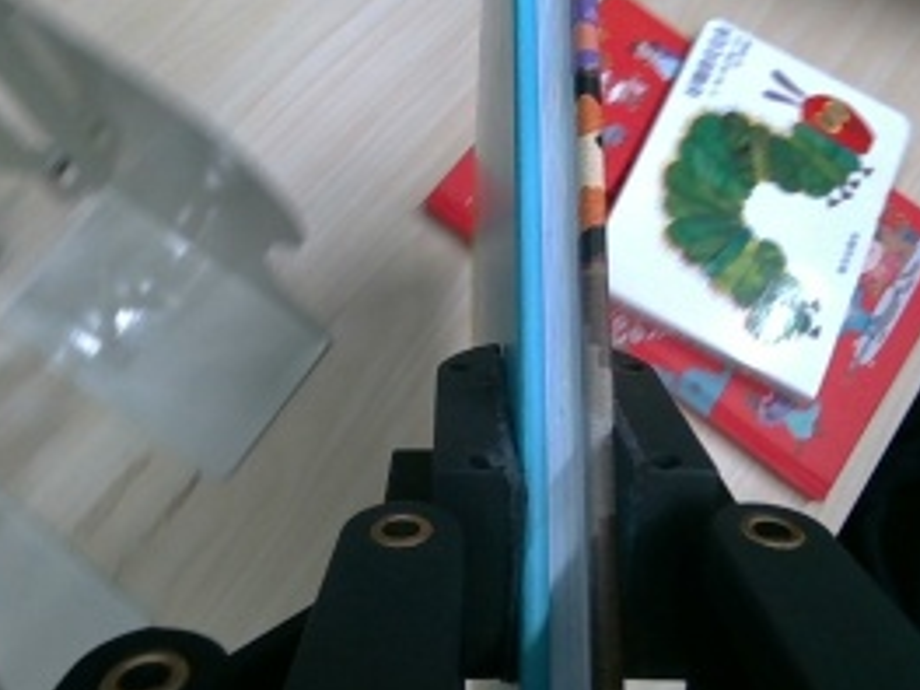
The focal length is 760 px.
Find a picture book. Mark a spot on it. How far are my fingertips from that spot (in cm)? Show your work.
Where the fingertips would meet: at (537, 407), depth ≈ 11.4 cm
Picture book: at (746, 208), depth ≈ 38.6 cm
Ahead = object depth - fingertip depth = 38.6 - 11.4 = 27.2 cm
Right of the fingertips ≈ 13.0 cm
Down from the fingertips ≈ -8.3 cm
Straight-line distance = sqrt(ahead^2 + right^2 + down^2) = sqrt(27.2^2 + 13.0^2 + (-8.3)^2) = 31.3 cm
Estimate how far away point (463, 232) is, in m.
0.386
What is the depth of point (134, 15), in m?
0.402
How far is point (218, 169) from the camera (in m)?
0.234
